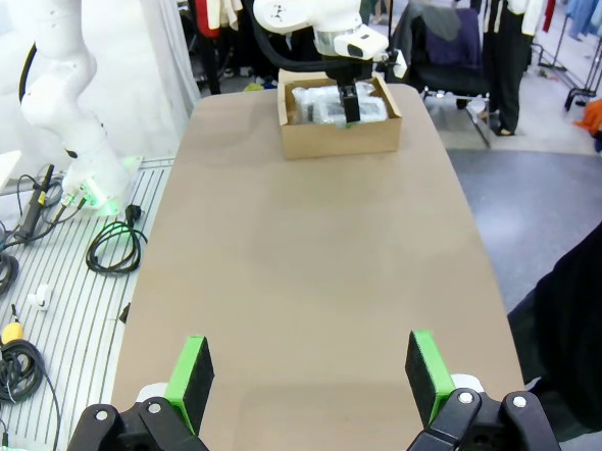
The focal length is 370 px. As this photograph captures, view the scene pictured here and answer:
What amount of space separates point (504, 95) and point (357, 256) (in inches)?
82.81

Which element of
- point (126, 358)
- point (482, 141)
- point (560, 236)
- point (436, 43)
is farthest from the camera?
point (482, 141)

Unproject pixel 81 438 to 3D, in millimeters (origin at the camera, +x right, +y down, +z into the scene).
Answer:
(-57, 55, 73)

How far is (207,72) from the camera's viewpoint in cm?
218.2

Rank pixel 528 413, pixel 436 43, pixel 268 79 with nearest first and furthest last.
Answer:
pixel 528 413 → pixel 436 43 → pixel 268 79

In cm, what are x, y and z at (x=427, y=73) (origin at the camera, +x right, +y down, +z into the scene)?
(74.4, -90.4, 200.3)

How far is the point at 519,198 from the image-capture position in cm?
185.6

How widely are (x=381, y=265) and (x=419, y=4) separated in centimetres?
197.8

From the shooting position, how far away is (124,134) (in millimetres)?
2007

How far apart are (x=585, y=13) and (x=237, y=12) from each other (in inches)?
154.25

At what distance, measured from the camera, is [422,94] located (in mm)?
2138

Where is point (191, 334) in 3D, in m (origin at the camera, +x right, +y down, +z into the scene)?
(-0.163, 0.161, 0.522)

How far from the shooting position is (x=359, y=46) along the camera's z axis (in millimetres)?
568

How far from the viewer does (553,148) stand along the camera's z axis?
7.030ft

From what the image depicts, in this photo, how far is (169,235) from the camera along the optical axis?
0.652 m

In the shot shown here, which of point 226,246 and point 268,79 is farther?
point 268,79

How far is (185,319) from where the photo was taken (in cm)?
53.9

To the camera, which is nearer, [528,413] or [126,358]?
[528,413]

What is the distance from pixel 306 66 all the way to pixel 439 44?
1857 mm

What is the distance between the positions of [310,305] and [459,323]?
0.737 feet

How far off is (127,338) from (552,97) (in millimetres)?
3488

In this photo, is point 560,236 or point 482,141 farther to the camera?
point 482,141

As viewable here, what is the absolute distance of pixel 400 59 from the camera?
2.024 feet
